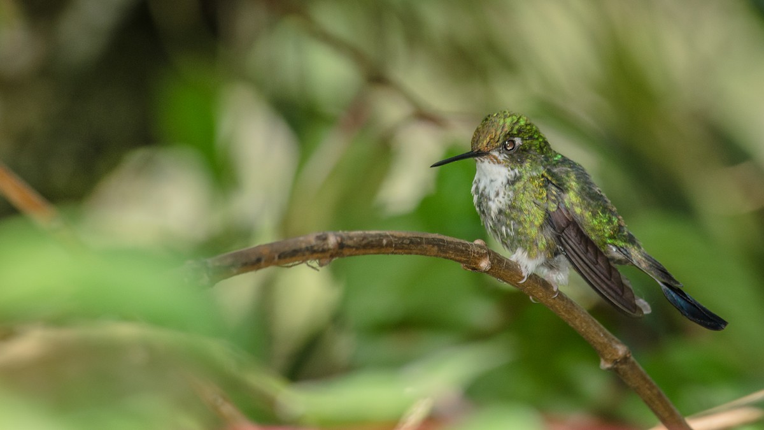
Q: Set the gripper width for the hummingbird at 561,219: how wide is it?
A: 2.6 cm.
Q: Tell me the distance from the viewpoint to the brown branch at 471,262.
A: 21.4 cm.
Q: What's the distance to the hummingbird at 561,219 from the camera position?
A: 26.1 cm.
